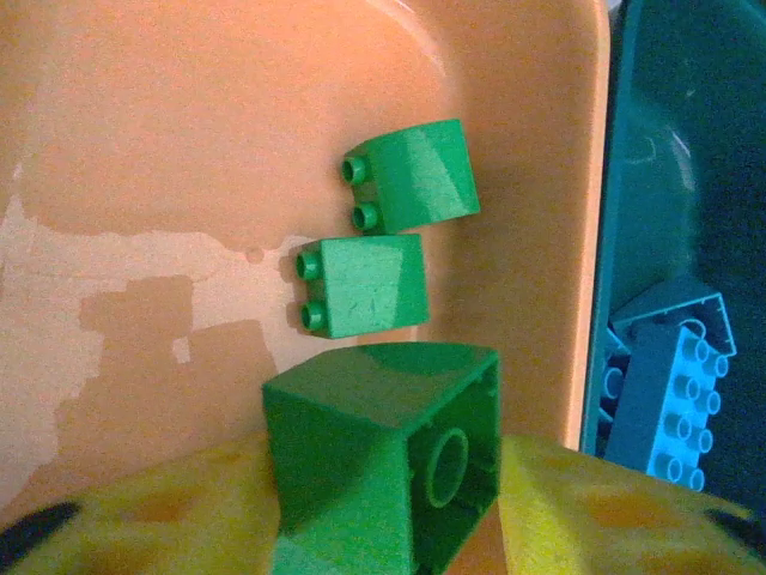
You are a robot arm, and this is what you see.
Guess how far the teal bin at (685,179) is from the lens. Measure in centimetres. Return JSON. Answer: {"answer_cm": 26.1}
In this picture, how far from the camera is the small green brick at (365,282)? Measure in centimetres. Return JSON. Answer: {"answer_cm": 15.2}
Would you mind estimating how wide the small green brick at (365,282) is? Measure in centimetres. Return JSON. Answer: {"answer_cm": 4.0}
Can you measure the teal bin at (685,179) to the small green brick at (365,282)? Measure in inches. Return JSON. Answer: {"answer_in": 8.5}
